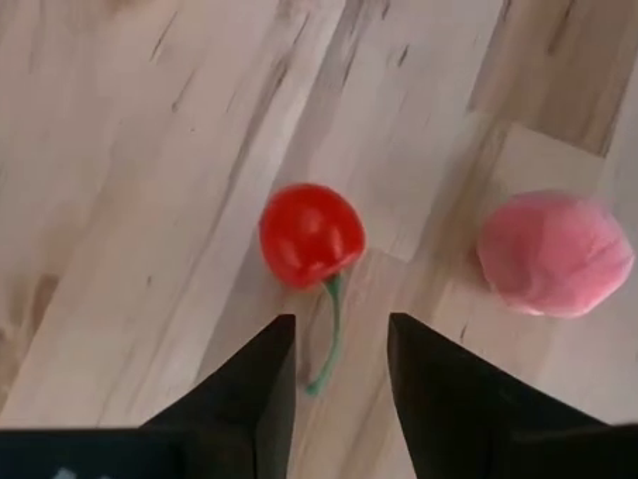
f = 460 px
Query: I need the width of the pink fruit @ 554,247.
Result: 30 mm
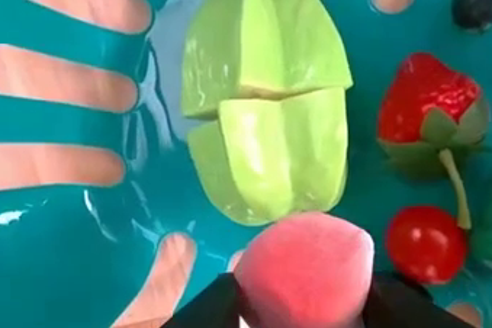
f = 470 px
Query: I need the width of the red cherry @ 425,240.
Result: 24 mm
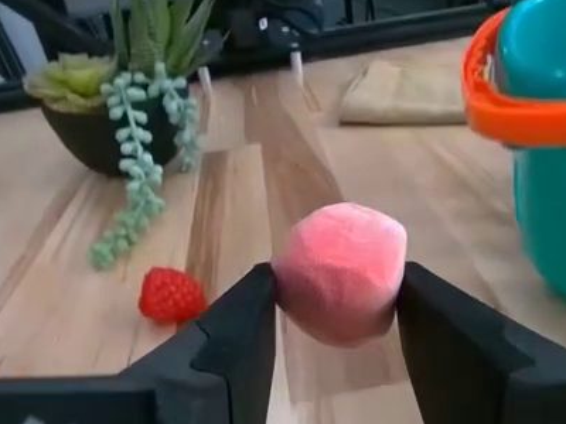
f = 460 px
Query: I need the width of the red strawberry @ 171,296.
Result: 25 mm
